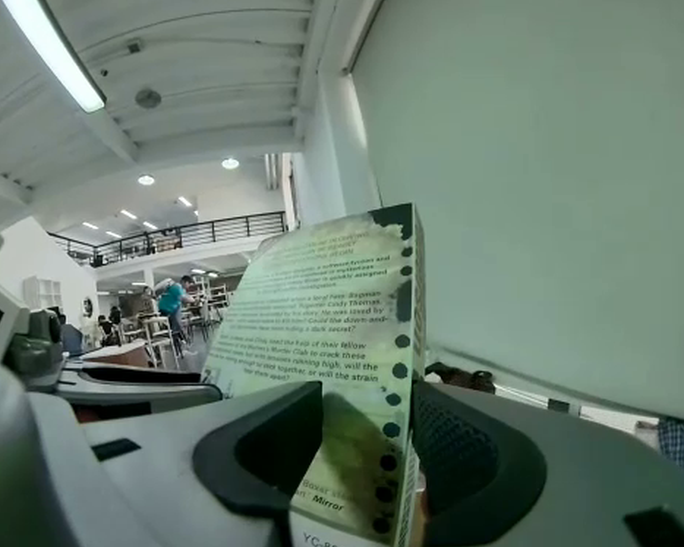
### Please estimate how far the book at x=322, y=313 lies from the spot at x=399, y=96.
They're about 48.5 in apart.

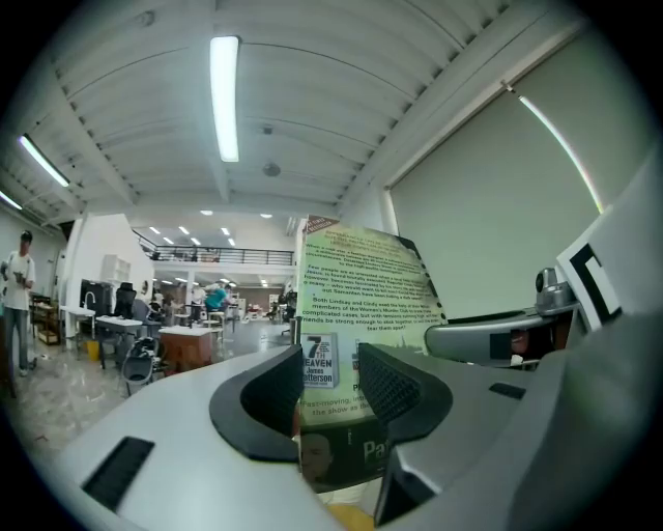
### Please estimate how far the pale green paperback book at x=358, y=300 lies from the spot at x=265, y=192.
They're about 107.7 in apart.

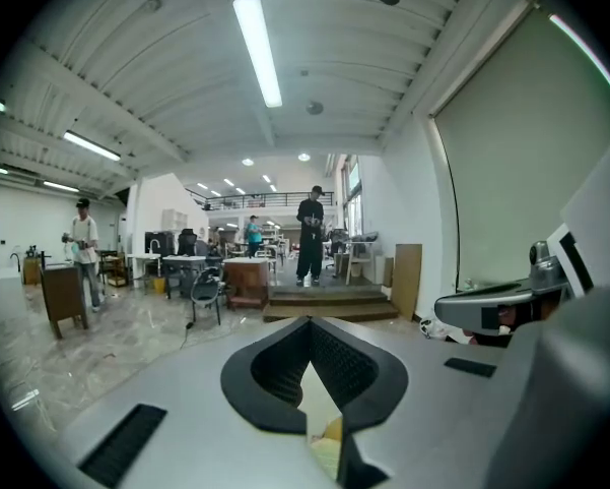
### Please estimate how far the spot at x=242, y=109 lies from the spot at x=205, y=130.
They're about 32.1 in apart.

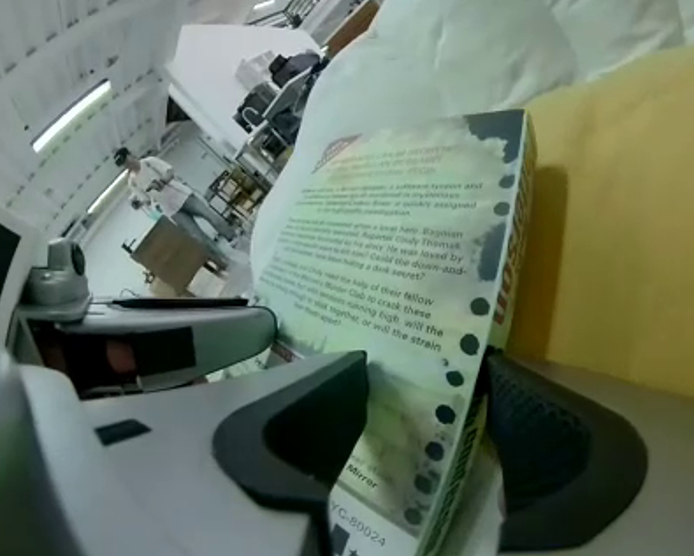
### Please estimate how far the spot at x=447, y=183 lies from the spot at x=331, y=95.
They're about 10.4 in apart.

